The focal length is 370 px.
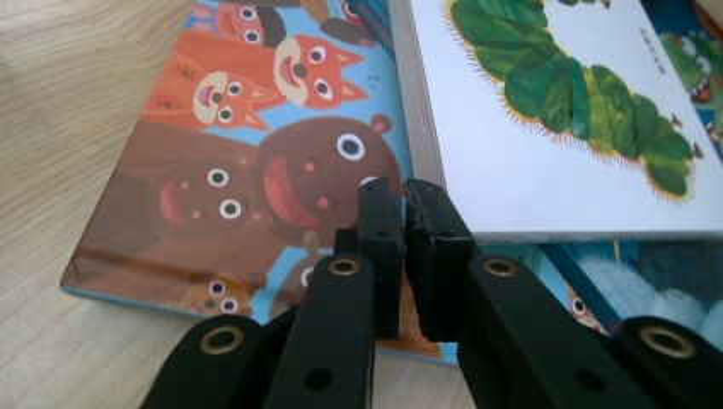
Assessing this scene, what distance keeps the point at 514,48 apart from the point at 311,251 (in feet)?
0.324

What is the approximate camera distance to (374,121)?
4.98 inches

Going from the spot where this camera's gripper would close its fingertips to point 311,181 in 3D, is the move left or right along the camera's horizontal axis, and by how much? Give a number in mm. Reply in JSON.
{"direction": "left", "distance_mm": 25}

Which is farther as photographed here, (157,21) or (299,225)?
(157,21)

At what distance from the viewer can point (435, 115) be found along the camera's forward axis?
0.339 feet

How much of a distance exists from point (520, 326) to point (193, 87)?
0.349 ft

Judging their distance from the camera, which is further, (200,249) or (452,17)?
(452,17)

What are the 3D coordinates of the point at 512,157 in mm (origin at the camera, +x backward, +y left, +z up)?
(-105, -43, 13)

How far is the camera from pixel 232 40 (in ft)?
0.393

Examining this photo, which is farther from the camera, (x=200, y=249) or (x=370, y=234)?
(x=200, y=249)

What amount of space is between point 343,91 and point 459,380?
10.8 centimetres

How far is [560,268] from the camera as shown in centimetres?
12.9

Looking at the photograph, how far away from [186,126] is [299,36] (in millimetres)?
52

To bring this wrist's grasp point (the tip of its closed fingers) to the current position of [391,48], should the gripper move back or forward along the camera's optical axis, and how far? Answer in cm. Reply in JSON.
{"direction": "forward", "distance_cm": 2.9}

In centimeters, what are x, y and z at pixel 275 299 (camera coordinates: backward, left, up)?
(-9.8, 2.3, -2.5)

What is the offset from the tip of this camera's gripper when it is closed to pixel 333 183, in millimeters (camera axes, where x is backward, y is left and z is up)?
(-3, 19, 9)

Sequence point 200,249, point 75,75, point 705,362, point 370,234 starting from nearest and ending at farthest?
point 705,362, point 370,234, point 200,249, point 75,75

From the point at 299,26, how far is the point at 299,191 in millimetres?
63

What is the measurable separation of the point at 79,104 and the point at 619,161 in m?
0.175

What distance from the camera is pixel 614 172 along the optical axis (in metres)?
0.115

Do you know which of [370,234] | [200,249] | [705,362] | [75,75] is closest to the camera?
[705,362]

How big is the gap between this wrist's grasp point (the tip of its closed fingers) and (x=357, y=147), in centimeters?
2.5

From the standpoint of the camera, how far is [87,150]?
11.4 centimetres

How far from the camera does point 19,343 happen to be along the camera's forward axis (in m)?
0.094

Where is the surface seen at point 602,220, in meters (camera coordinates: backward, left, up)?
(-0.106, -0.069, -0.005)

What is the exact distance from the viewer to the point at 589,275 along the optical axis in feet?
0.408

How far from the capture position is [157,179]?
0.322 feet
